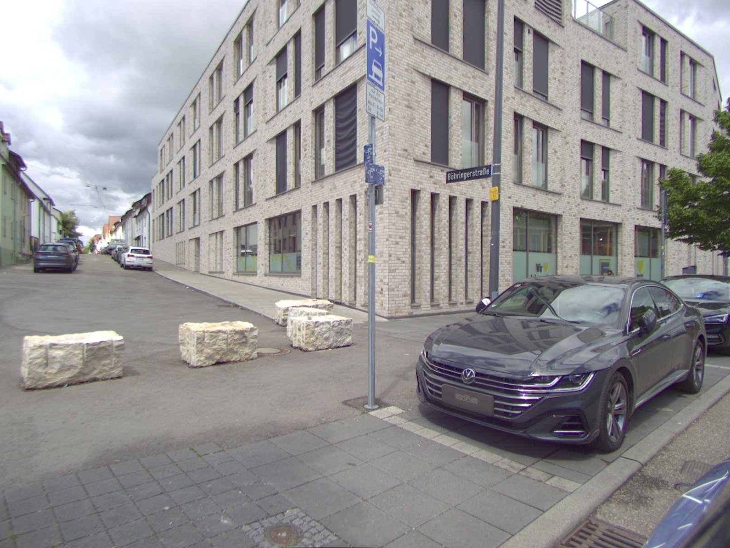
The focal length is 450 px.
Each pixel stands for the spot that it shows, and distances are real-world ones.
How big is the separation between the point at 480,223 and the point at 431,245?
2491 mm

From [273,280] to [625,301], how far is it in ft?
53.2

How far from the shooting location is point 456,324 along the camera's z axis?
483 cm

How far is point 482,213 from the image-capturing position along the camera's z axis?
1541 centimetres

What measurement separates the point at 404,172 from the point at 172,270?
21.6m

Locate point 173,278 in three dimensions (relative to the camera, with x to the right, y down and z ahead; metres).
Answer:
(-10.20, 0.25, 23.40)

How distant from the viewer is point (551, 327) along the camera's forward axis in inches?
173

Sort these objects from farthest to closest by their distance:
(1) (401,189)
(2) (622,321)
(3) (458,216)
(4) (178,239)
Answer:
(4) (178,239) > (3) (458,216) > (1) (401,189) > (2) (622,321)

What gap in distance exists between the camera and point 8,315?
877cm

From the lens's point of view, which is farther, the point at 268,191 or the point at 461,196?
the point at 268,191

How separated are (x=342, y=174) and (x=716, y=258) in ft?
90.5

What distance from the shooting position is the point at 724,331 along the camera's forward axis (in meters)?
8.47

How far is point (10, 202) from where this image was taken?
28427 millimetres

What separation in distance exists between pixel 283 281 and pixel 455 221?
7.75 metres

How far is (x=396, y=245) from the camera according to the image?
12598mm

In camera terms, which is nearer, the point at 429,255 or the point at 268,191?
the point at 429,255

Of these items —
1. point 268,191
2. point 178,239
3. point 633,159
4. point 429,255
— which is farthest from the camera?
point 178,239

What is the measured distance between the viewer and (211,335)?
6207mm

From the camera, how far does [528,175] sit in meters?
18.0

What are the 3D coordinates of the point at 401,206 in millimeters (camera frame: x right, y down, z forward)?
(1006, -1825, 12731)

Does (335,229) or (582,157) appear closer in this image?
(335,229)

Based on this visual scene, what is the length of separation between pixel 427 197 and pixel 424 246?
4.55 feet

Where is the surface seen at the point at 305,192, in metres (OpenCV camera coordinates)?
(-2.22, -2.93, 16.82)
